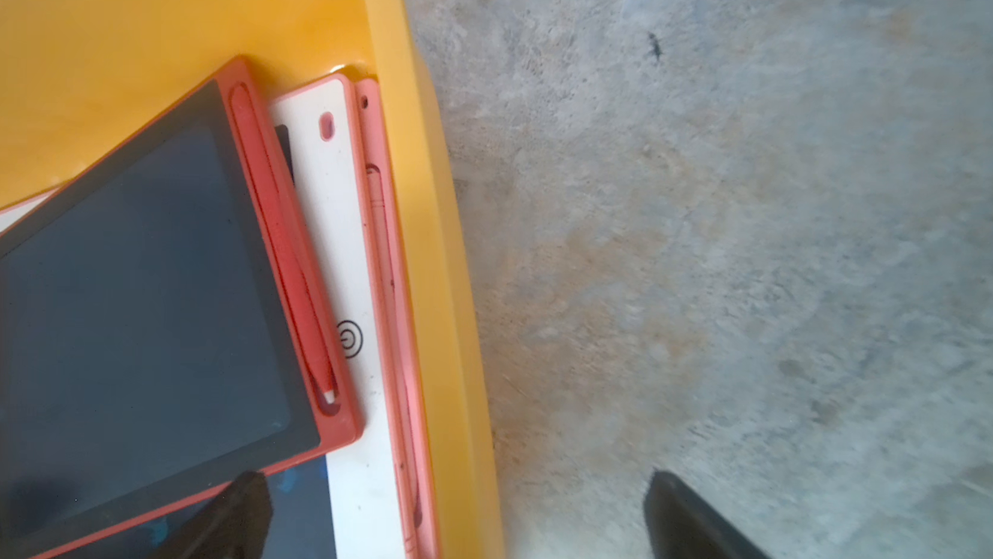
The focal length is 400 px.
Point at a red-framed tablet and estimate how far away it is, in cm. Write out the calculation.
Location: (141, 358)
Edges: (60, 190), (178, 508)
Size in the image = √((178 - 60)² + (508 - 190)²) = 339 px
Physical size ≈ 13.7 cm
Depth = focal length × physical size / size in the image = 400 × 13.7 / 339 = 16.2 cm
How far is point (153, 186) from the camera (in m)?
0.16
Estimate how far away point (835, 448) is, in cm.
11.2
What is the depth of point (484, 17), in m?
0.15
